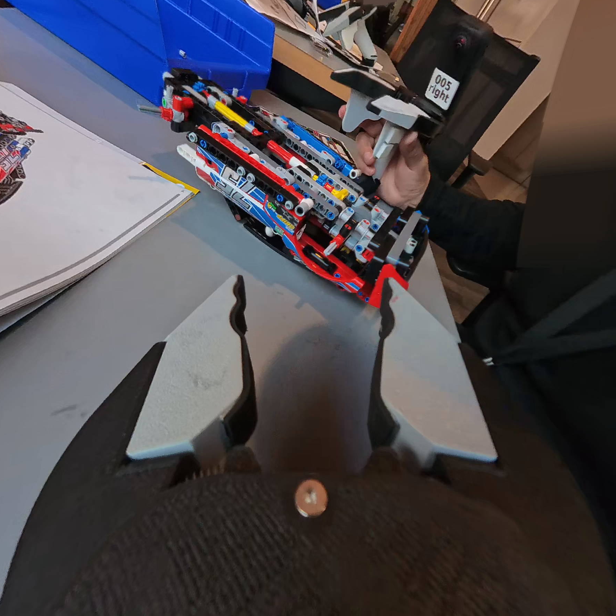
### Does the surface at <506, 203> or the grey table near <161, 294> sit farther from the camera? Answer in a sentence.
Out of the surface at <506, 203> and the grey table near <161, 294>, the one further from the camera is the surface at <506, 203>.

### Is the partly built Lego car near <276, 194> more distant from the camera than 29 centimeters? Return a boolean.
False

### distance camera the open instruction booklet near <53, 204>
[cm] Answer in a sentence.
The z-distance from the camera to the open instruction booklet near <53, 204> is 19 centimeters.

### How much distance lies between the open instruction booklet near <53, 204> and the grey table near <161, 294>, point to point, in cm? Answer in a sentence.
The direct distance between the open instruction booklet near <53, 204> and the grey table near <161, 294> works out to 10 centimeters.

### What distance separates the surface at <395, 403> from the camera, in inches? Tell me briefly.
The surface at <395, 403> sits 3 inches from the camera.

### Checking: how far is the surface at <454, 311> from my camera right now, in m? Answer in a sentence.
In camera coordinates, the surface at <454, 311> has a depth of 1.66 meters.

